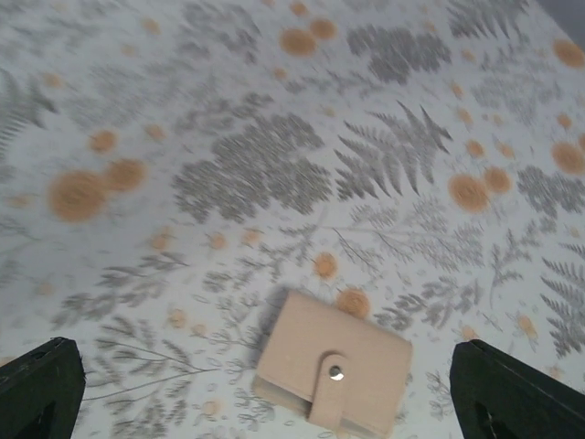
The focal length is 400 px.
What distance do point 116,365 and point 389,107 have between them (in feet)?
1.16

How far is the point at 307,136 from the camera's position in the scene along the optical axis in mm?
387

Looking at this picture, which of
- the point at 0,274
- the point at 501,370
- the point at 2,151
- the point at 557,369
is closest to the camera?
the point at 501,370

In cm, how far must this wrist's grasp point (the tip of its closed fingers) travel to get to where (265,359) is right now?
20.2

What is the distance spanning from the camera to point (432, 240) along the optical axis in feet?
1.23

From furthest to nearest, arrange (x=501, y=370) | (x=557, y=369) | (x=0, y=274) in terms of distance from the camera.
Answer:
(x=557, y=369) > (x=0, y=274) > (x=501, y=370)

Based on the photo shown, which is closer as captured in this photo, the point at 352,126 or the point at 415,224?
the point at 415,224

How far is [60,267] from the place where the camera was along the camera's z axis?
285 millimetres

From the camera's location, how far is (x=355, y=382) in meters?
0.29

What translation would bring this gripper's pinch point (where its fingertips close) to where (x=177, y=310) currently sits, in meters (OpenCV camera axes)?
(-0.082, 0.035, 0.200)

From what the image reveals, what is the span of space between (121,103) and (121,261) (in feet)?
0.49

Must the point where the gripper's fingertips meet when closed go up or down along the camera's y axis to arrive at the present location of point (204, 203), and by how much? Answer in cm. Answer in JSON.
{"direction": "up", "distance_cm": 4.8}

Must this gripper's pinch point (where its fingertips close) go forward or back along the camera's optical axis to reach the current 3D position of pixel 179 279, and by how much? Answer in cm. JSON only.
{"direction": "forward", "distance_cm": 20.9}

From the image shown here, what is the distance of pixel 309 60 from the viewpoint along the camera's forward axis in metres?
0.43

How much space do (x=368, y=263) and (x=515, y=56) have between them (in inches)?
14.03

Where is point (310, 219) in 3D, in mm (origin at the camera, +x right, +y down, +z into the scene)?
(15, 0, 353)

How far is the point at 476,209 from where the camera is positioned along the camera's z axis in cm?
40.1

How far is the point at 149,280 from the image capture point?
0.30 meters

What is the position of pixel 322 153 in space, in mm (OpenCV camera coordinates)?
(28, -63, 383)

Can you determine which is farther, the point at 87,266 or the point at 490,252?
the point at 490,252

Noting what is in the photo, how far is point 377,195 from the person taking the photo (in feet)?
1.25

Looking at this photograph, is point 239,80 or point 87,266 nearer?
point 87,266

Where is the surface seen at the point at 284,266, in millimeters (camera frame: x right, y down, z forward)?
(-7, 39, 330)

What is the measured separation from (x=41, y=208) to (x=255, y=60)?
0.822 feet

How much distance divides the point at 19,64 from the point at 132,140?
0.429 ft

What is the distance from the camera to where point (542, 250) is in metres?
0.40

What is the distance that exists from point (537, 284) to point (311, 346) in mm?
233
